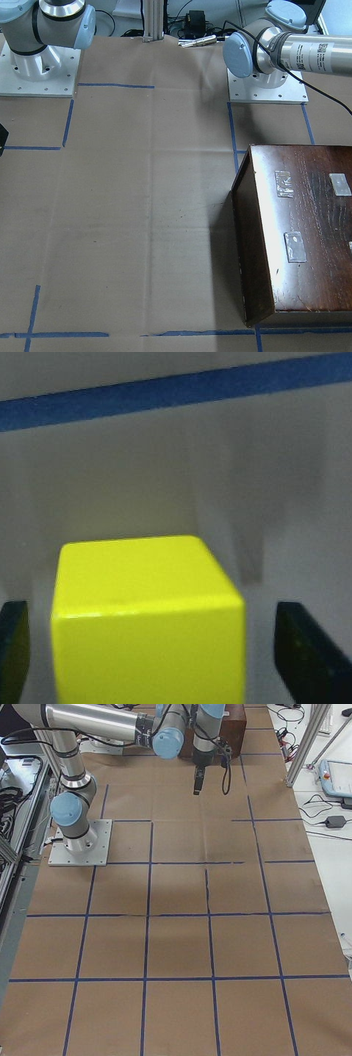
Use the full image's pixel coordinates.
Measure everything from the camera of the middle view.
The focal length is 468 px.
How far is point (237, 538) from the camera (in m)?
0.175
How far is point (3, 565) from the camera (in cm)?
17.5
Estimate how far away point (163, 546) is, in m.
0.160
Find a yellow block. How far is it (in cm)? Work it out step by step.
Position in the image: (148, 618)
Opposite edges: (51, 621), (245, 621)
Apparent size = 245 - 51 = 194 px
Real size ≈ 5.0 cm
Distance from the camera = focal length · real size / apparent size = 468 · 5.0 / 194 = 12.1 cm
